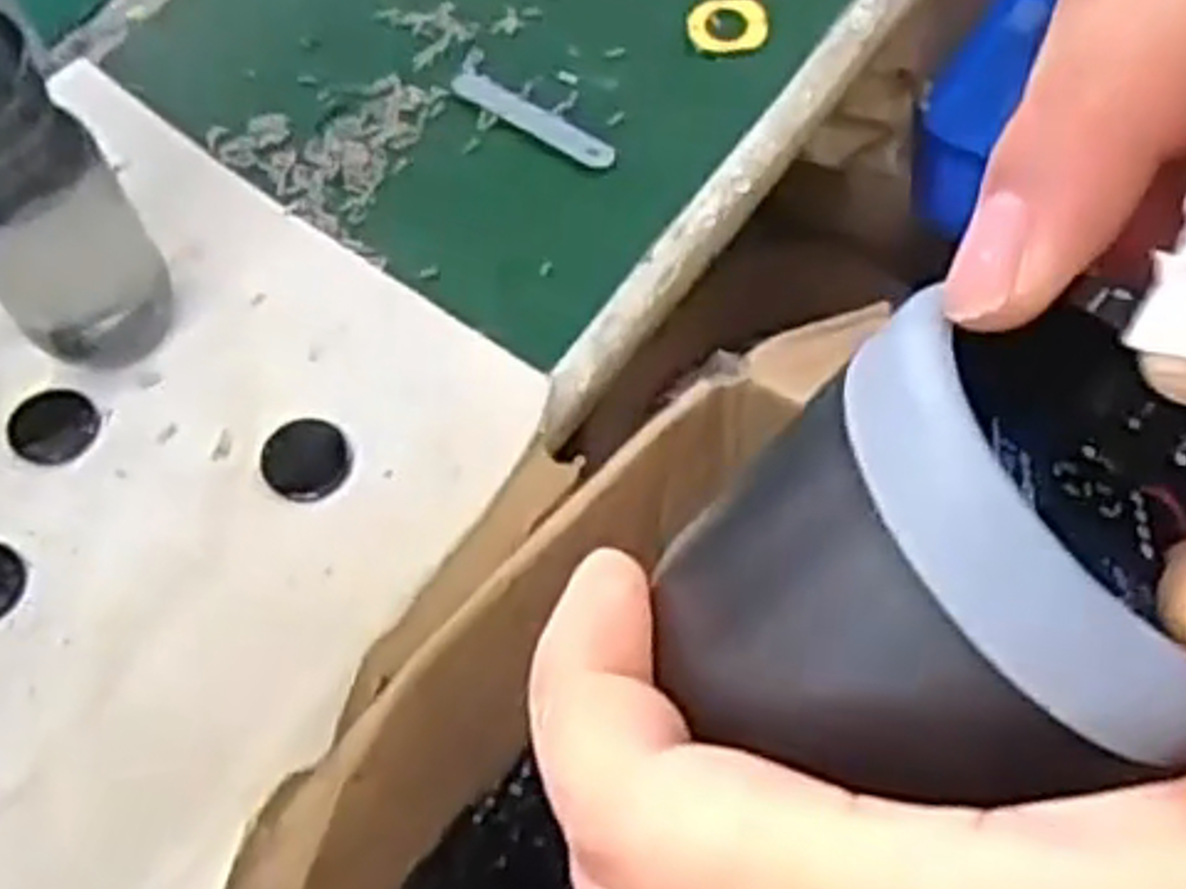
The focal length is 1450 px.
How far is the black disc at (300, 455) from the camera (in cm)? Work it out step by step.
Edges: (259, 460), (353, 460)
Real size ≈ 4.0 cm
Size in pixels = 353 - 259 = 94 px
Depth = focal length * real size / size in pixels = 1450 * 4.0 / 94 = 61.7 cm
